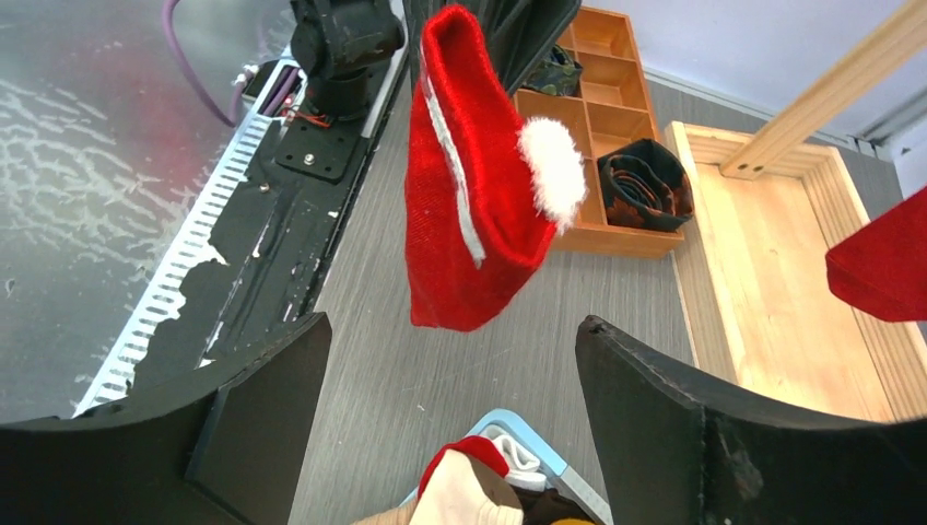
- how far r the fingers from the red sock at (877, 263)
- 12.6 inches
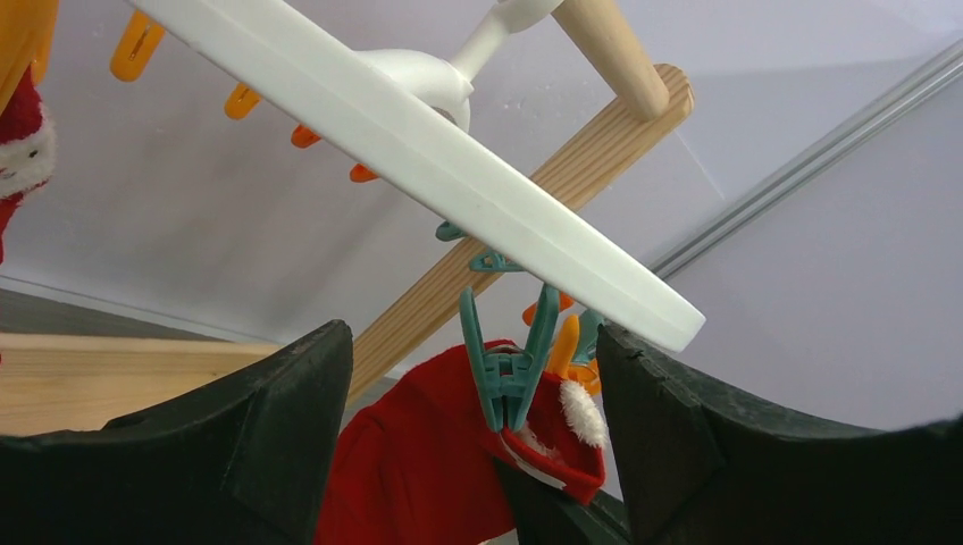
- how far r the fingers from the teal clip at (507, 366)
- 1.0 inches
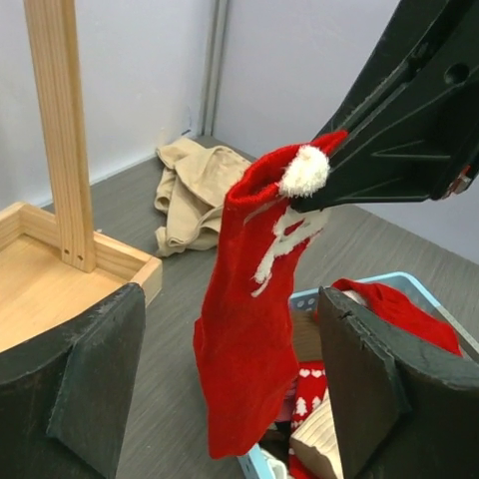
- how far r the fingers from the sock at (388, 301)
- 13.7 inches
